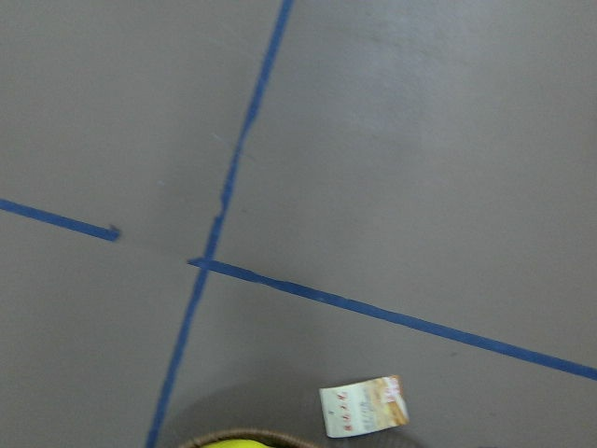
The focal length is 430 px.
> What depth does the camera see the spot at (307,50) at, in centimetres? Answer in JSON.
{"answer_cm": 40.2}
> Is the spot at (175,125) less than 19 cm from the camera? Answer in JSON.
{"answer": false}
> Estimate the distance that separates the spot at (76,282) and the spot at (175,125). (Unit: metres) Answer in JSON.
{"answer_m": 0.176}
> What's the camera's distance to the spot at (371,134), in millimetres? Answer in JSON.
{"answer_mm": 398}
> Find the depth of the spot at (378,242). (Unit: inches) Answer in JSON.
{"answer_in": 15.6}
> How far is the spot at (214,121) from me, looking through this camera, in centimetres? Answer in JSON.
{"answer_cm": 40.5}
